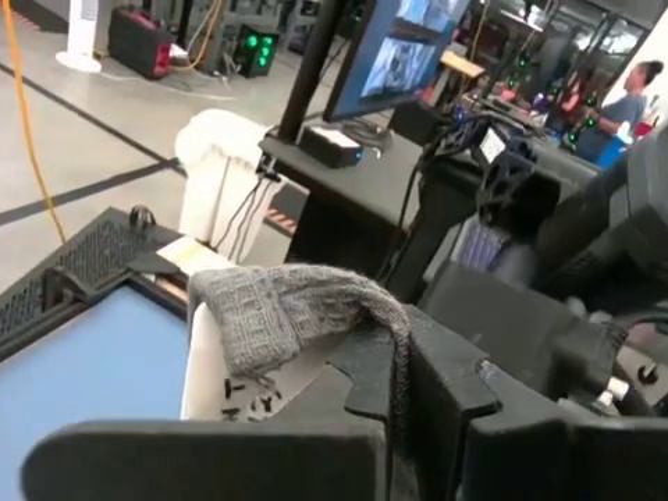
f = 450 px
how far past the point at 223,434 is the point at 553,20, depth-wise
435.1 cm
how far past the point at 489,430 is the point at 266,95, depth-wise
483.5 cm
how far past the point at 279,316 is the point at 221,77, depth-wise
470.9 cm
Checking: how far is the point at 603,301 from my camera right now?
19.1 cm
How far off is the point at 489,430 from the point at 221,77?
525.3 cm
